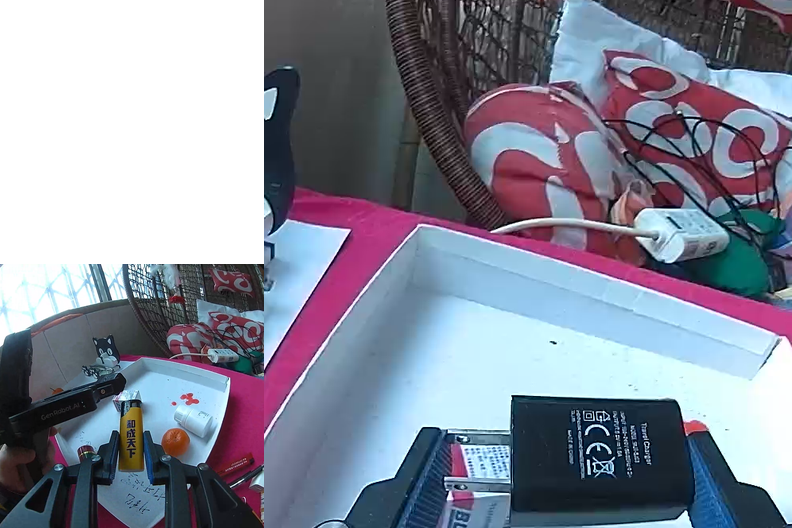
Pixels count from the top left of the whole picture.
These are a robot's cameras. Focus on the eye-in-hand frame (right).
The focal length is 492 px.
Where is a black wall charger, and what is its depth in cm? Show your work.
Pixel: (598, 460)
Edges: (509, 461), (687, 454)
Size in the image = √((687 − 509)² + (461 − 454)²) = 178 px
True size ≈ 4.1 cm
Distance from the camera = focal length × true size ÷ size in the image = 492 × 4.1 ÷ 178 = 11.3 cm
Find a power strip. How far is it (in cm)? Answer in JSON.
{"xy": [681, 234], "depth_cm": 43.7}
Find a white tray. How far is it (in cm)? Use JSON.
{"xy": [586, 289], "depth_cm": 30.2}
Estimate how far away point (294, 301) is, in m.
0.252
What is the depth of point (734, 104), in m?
0.724
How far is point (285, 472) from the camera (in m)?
0.155
